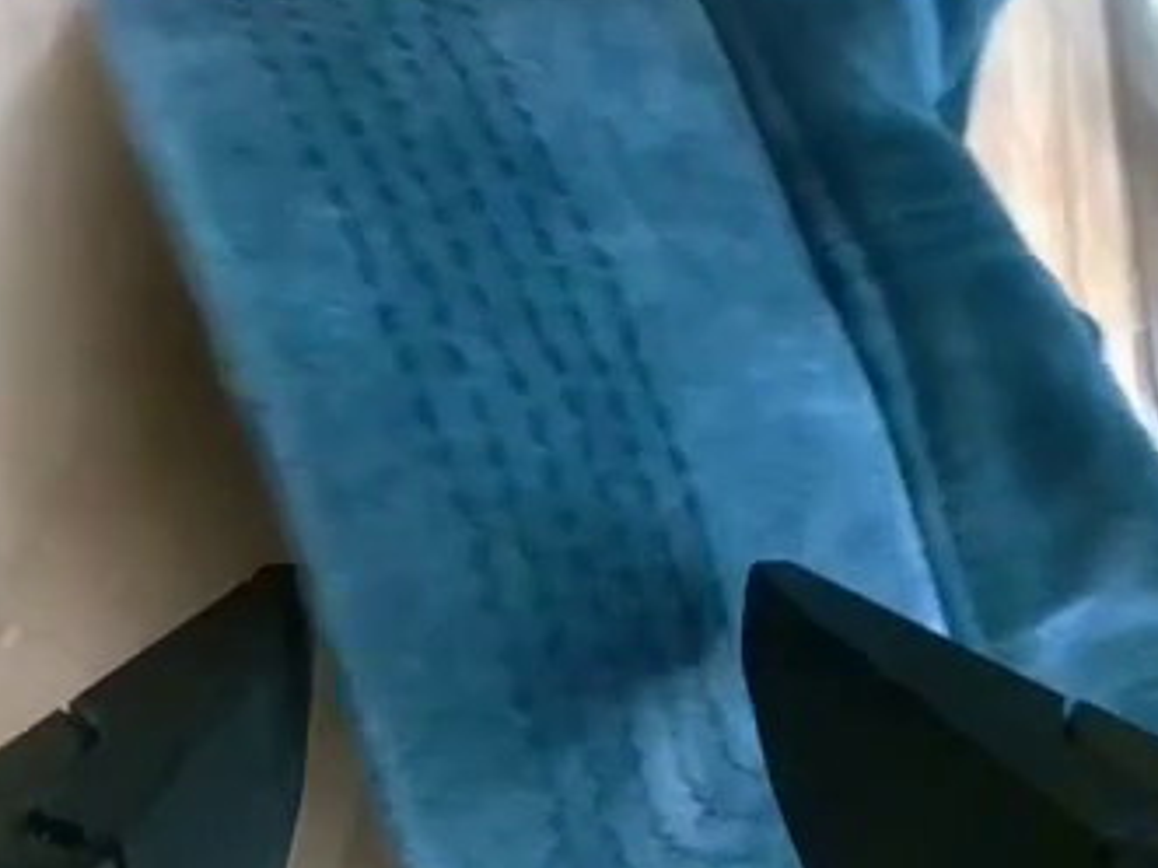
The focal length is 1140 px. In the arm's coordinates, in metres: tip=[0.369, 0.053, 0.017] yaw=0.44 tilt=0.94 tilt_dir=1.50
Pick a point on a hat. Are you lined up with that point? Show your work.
Hat: pixel (648, 334)
Going straight down, the gripper lands at: (548, 603)
Error right in the picture ≈ 0.008 m
Error up in the picture ≈ 0.028 m
Picture right, in the arm's axes = (cos(yaw), sin(yaw)) = (cos(0.44), sin(0.44)) = (0.905, 0.426)
Picture up, in the arm's axes = (-sin(yaw), cos(yaw)) = (-0.426, 0.905)
Move = error right * picture right + error up * picture up = 0.008 * (0.905, 0.426) + 0.028 * (-0.426, 0.905) = (-0.005, 0.029) m
Target = tip + move = (0.369, 0.053) + (-0.005, 0.029) = (0.364, 0.082) m
Length of the move = sqrt((-0.005)^2 + 0.029^2) = 0.029 m
Lined up (within 0.02 m)? 0.029 >= 0.02, so no
